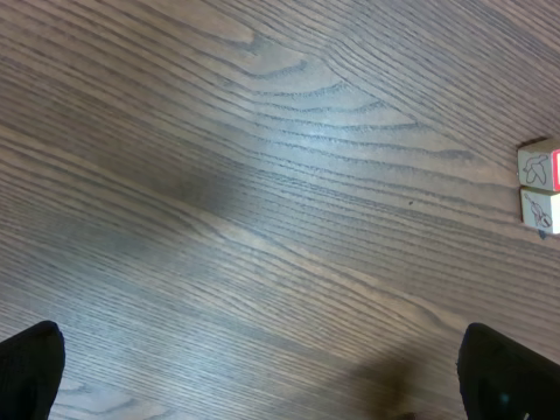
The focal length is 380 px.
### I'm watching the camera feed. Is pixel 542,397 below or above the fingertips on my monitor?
Below.

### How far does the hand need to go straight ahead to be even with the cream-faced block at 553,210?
Roughly 6.9 inches.

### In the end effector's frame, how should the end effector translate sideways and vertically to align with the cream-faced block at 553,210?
Right 8.6 inches / down 1.9 inches.

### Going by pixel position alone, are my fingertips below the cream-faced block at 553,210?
Yes.

